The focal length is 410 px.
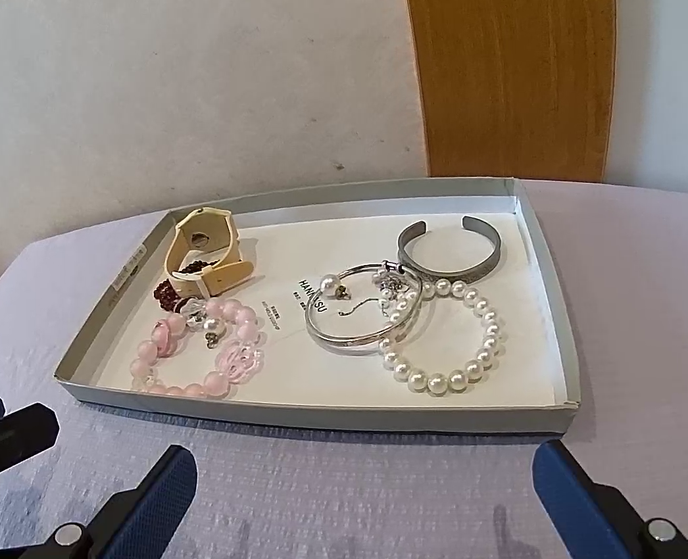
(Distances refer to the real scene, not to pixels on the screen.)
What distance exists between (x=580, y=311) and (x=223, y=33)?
0.354m

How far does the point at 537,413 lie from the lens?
5.49 inches

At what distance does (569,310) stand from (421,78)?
0.209 meters

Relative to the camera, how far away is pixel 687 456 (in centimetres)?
12.3

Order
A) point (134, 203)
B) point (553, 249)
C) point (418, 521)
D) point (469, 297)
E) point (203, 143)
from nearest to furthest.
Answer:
point (418, 521)
point (469, 297)
point (553, 249)
point (203, 143)
point (134, 203)

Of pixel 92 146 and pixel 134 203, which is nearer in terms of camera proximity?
pixel 92 146

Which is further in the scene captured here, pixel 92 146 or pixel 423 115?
pixel 92 146

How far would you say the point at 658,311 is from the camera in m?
0.190

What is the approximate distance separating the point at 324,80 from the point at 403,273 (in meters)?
0.193

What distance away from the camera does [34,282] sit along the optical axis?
0.395 metres

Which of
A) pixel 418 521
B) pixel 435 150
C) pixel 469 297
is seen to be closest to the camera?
pixel 418 521

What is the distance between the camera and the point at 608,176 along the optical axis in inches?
12.09

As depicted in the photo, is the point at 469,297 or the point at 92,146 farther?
the point at 92,146

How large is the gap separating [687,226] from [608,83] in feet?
0.433

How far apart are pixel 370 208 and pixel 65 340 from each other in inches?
10.96

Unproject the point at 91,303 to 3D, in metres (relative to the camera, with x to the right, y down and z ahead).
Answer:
(-0.229, 0.015, 0.318)

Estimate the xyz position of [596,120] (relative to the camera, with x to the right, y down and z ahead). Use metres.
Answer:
(0.205, -0.140, 0.273)

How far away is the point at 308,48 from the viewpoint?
0.305 meters

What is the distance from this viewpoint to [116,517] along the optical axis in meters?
0.066

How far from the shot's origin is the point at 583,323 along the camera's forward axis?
0.197m

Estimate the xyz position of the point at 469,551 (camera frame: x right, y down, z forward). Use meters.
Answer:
(0.048, 0.104, 0.125)

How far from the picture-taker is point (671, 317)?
18.3 cm

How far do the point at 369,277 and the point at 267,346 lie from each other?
0.077 meters
